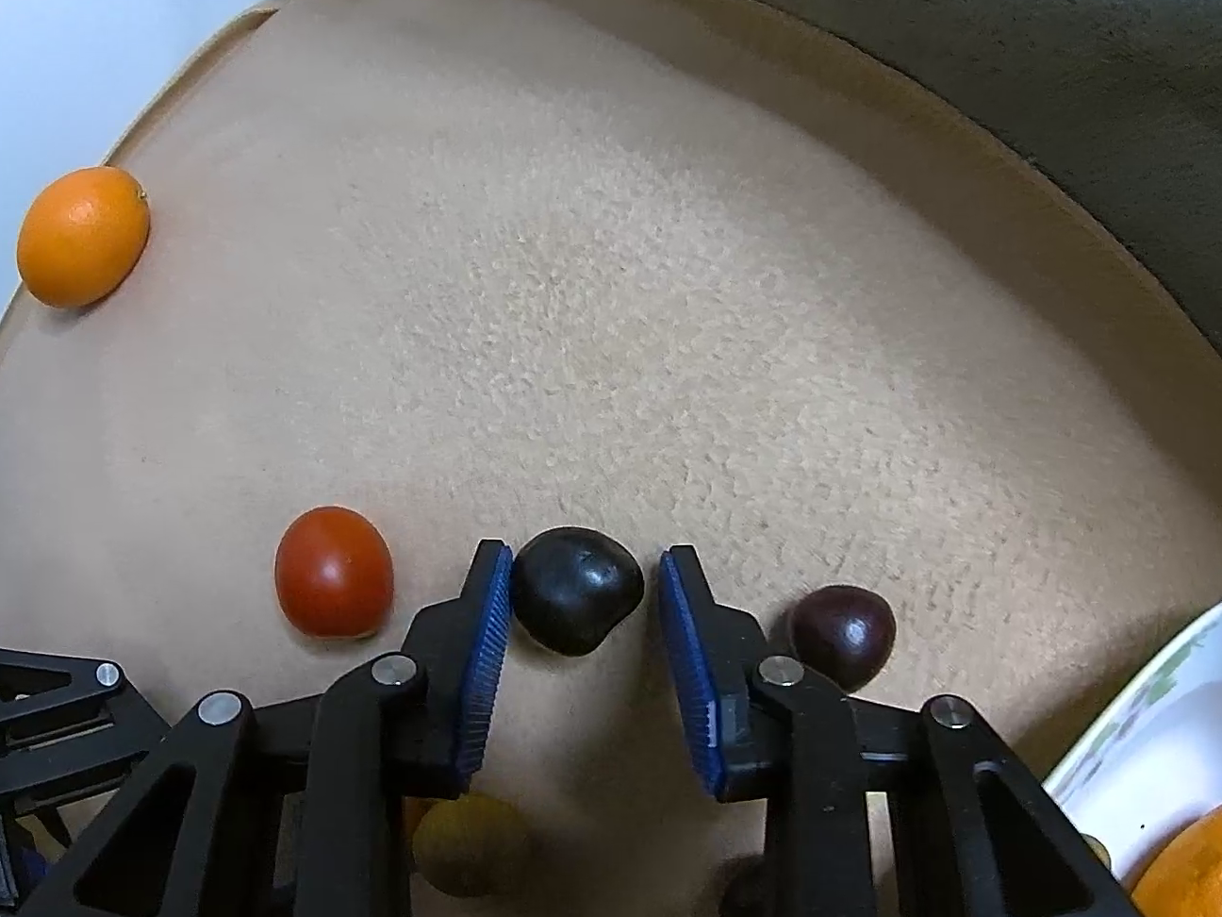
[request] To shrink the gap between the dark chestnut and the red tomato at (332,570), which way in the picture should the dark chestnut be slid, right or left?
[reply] Left.
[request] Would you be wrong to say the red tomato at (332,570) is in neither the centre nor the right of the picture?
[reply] No.
